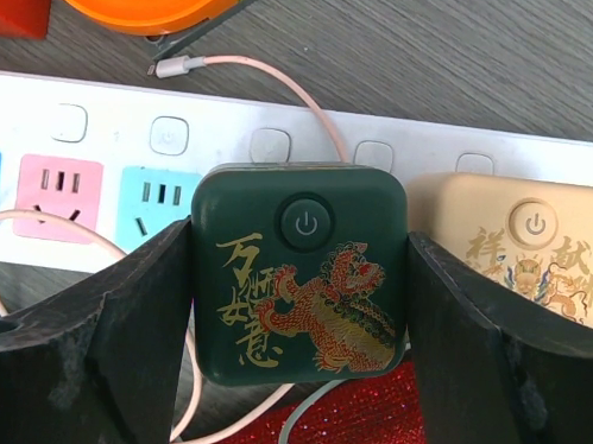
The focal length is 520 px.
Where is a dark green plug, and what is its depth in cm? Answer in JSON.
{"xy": [298, 226], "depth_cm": 12.9}
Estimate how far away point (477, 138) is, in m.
0.210
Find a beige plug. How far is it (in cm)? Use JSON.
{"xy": [527, 229], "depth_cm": 14.9}
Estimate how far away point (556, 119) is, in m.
0.241
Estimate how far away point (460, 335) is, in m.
0.092
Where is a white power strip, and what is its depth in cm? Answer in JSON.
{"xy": [145, 137], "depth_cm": 20.9}
